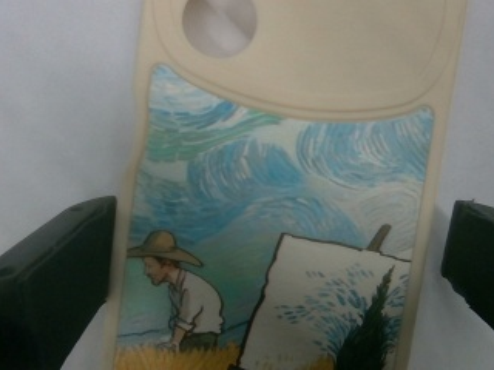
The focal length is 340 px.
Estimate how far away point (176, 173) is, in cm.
8.2
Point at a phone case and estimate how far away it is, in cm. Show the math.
Pixel: (275, 207)
Endpoints: (133, 166), (432, 201)
Size in the image = √((432 − 133)² + (201 − 166)²) = 301 px
Physical size ≈ 7.1 cm
Depth = focal length × physical size ÷ size in the image = 340 × 7.1 ÷ 301 = 8.0 cm
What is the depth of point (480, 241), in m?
0.07
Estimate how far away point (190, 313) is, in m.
0.09
